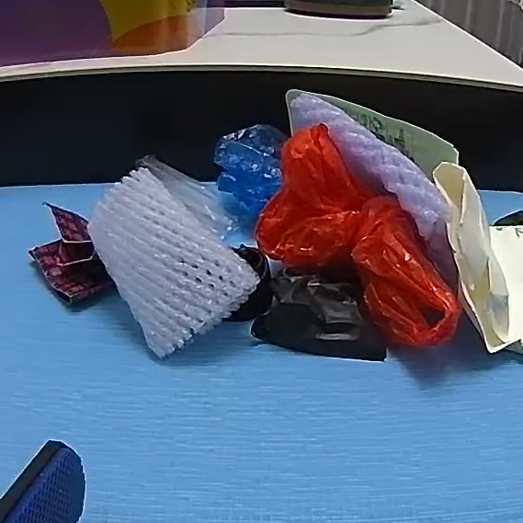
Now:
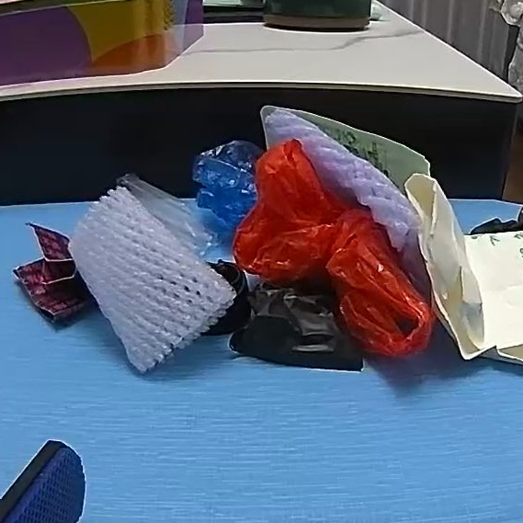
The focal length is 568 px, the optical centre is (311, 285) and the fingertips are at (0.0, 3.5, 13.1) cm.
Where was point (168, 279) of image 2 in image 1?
[189, 262]
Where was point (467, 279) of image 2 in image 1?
[494, 271]
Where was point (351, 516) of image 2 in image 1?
[372, 509]
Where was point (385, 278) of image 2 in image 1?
[411, 267]
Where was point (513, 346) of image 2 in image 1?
out of view
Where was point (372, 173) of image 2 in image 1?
[400, 159]
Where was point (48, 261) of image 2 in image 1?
[65, 242]
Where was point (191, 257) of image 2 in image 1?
[213, 241]
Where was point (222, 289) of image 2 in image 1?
[246, 274]
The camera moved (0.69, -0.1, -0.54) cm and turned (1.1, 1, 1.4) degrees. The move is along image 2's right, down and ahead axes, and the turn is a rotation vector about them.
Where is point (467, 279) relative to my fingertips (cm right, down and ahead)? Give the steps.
In image 1: (494, 271)
Lens distortion: too large to triangulate
Depth ≈ 27.8 cm
Right of the camera ≈ 7.8 cm
Down from the camera ≈ -0.3 cm
From the fingertips = (right, down, depth) - fingertips = (7.8, -0.3, 27.8) - (0.0, 3.5, 13.1) = (7.8, -3.8, 14.7) cm
Between the fingers? no
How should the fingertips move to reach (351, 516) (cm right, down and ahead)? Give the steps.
In image 1: (372, 509)
Lens distortion: too large to triangulate
Depth ≈ 21.4 cm
Right of the camera ≈ 1.6 cm
Down from the camera ≈ 9.2 cm
From the fingertips = (right, down, depth) - fingertips = (1.6, 9.2, 21.4) - (0.0, 3.5, 13.1) = (1.6, 5.7, 8.3) cm
Between the fingers? no
